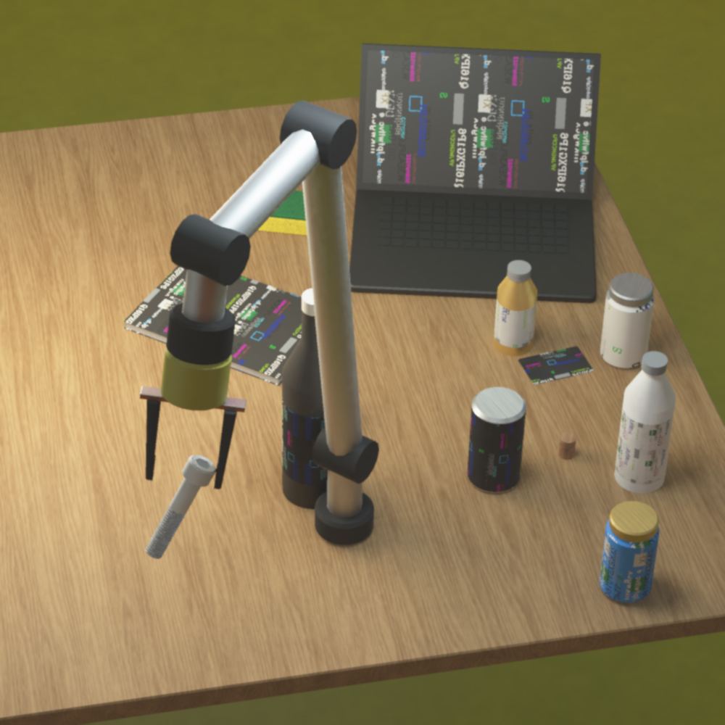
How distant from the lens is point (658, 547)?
9.179ft

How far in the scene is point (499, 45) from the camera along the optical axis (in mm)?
5221

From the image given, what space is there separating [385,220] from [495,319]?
0.954 ft

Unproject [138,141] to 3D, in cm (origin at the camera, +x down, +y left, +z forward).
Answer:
(-32.5, 32.8, 342.1)

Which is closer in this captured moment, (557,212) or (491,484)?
(491,484)

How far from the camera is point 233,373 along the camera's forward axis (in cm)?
302.6

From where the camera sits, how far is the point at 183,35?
17.137 feet

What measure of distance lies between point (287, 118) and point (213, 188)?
98.2 cm

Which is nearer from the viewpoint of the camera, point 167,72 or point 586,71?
point 586,71

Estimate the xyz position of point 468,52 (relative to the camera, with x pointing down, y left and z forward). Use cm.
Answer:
(-43.6, -14.9, 327.8)

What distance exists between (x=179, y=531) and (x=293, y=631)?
0.21 m

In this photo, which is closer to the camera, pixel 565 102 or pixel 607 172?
pixel 565 102

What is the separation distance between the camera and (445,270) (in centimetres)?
318.1

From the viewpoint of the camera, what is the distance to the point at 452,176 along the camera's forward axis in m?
3.31

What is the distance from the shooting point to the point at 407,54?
328.1 centimetres

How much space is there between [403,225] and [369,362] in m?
0.29

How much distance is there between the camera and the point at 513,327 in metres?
3.03
